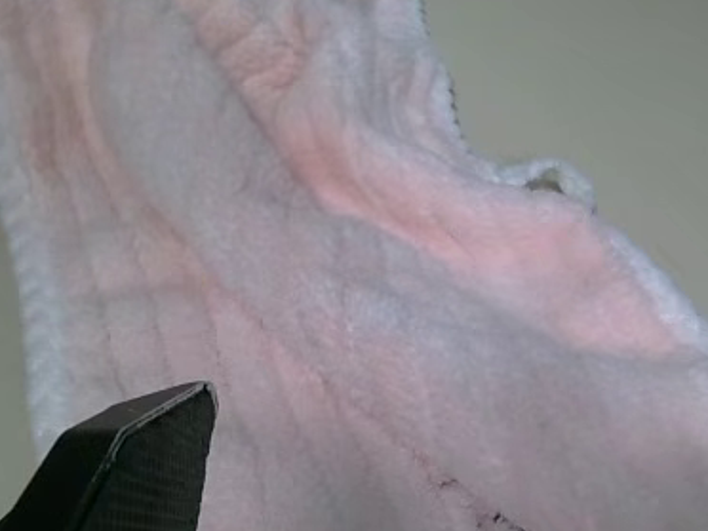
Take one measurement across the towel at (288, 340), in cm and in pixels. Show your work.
Real size ≈ 15.9 cm
Edge pixels: (33, 419), (622, 238)
Size in the image = sqrt((622 - 33)^2 + (419 - 238)^2) = 616 px
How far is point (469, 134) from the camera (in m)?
0.28
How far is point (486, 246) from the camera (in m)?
0.22
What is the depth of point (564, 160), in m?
0.27
